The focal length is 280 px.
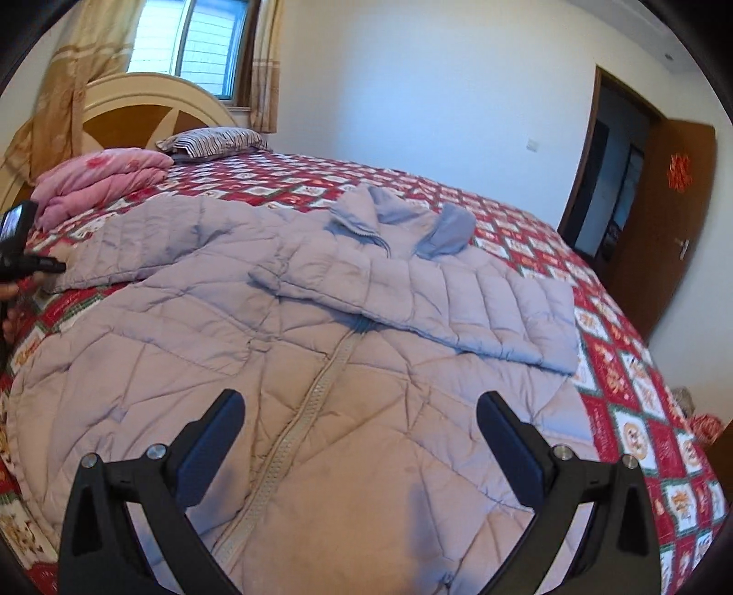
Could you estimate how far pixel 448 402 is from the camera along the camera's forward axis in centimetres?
19.0

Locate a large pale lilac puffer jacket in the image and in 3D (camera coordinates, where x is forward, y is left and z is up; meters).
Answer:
(330,366), at (0.207, 0.020, -0.040)

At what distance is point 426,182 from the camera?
1157 millimetres

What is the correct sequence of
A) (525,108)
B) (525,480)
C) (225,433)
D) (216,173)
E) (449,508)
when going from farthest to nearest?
(525,108) → (216,173) → (449,508) → (225,433) → (525,480)

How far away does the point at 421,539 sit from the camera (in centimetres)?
10.8

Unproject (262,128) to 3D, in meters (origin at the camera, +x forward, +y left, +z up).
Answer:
(1.667, 0.701, 1.366)

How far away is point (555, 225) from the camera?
1.824 meters

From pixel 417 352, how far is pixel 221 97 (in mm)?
2089

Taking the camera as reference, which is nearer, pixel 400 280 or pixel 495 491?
pixel 495 491

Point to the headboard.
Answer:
[151, 110]

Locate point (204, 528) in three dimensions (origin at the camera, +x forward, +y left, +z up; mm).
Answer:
(94, 77, -108)

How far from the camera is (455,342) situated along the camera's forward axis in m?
0.243

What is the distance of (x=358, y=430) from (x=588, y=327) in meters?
0.435

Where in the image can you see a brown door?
(674, 229)

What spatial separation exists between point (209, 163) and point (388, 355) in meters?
1.284

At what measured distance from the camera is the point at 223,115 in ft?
4.290

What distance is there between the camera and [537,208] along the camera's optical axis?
5.938ft

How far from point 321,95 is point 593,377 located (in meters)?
2.447

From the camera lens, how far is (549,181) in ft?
5.450

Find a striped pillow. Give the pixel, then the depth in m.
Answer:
(213, 140), 1.058 m

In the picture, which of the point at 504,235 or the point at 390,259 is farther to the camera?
the point at 504,235
